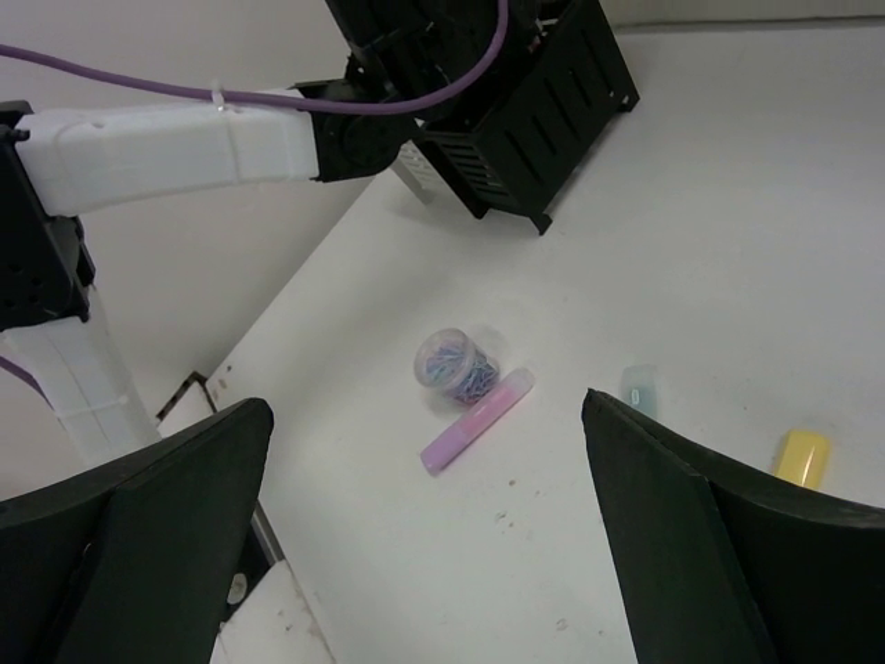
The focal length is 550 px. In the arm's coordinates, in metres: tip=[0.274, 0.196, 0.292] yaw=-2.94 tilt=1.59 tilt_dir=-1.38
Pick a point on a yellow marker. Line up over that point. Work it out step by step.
Yellow marker: at (804, 457)
Spot straight below the gripper: (684, 616)
Error right in the image ≈ 0.092 m
Error up in the image ≈ 0.068 m
Image right, in the arm's axes = (cos(yaw), sin(yaw)) = (cos(-2.94), sin(-2.94)) = (-0.980, -0.200)
Image up, in the arm's axes = (-sin(yaw), cos(yaw)) = (0.200, -0.980)
Move = error right × image right + error up × image up = 0.092 × (-0.980, -0.200) + 0.068 × (0.200, -0.980) = (-0.077, -0.085) m
Goal = tip + move = (0.274, 0.196) + (-0.077, -0.085) = (0.197, 0.111) m
Length of the move = √((-0.077)² + (-0.085)²) = 0.115 m
Lined up already (within 0.02 m)? 0.115 ≥ 0.02, so no
